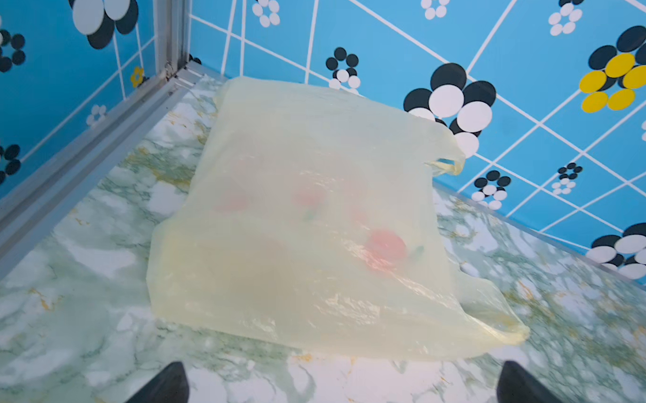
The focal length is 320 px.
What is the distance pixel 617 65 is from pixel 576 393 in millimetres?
439

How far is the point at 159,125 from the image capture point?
447 mm

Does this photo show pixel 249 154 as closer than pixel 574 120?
Yes

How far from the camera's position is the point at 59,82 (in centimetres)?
37.9

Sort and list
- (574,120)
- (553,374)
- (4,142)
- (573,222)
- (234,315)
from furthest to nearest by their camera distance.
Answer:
(573,222) → (574,120) → (553,374) → (4,142) → (234,315)

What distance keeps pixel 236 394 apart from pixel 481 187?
1.776 feet

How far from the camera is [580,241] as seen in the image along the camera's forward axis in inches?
25.46

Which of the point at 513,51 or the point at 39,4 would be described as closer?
the point at 39,4

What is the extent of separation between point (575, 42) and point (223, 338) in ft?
1.875

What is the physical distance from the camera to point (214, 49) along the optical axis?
1.804ft

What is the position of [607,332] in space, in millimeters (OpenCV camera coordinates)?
(491, 212, 524)

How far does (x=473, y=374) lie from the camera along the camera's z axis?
0.396 metres

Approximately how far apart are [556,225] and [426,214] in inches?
16.27

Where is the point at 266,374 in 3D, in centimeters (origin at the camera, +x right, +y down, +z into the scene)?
(-5.5, 15.9, 32.0)

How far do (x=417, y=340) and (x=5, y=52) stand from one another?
474 mm

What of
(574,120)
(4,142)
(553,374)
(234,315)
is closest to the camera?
(234,315)

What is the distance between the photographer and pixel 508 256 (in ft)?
1.794

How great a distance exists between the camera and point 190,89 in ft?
1.719

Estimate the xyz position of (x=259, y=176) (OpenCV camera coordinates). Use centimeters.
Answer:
(-6.9, -2.7, 36.0)

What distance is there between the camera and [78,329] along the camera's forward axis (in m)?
0.292

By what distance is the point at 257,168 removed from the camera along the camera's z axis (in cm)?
36.4

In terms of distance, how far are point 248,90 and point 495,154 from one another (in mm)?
440

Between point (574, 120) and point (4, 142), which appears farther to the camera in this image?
point (574, 120)
